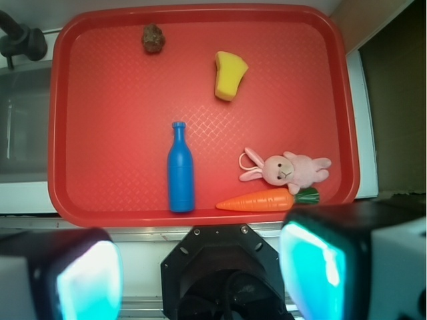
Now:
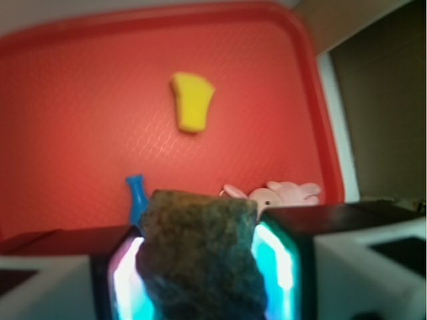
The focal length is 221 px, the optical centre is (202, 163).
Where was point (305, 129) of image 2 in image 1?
[327, 115]
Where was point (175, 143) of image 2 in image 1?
[211, 107]
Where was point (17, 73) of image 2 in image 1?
[104, 39]
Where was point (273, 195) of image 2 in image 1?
[286, 161]
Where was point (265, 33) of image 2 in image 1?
[301, 32]
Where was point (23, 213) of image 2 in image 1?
[85, 139]
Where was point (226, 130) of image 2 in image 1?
[255, 104]
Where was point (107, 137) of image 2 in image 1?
[159, 94]
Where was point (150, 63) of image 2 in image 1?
[202, 45]
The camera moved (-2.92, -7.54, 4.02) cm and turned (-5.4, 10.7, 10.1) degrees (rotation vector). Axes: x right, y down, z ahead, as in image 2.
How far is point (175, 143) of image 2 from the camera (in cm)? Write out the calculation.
Same point in image 1: (211, 107)
Lens distortion: small
Corrected for the turn = (211, 107) rotated by (5.4, -10.7, -10.1) degrees = (157, 86)
Disparity in y = 86 − 143 = -57 px
Pixels from centre = 86 − 163 = -77 px
Depth = (focal length × move down − pixels from centre × move ahead) ÷ disparity = (221 × (-7.54) − (-77) × 4.02) ÷ (-57) = (-1666.34 − (-309.54)) ÷ (-57) = -1356.8 ÷ (-57) = 23.8 cm
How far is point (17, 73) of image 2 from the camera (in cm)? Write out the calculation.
Same point in image 1: (104, 39)
Lens distortion: too large to triangulate
Depth ≈ 21.1 cm
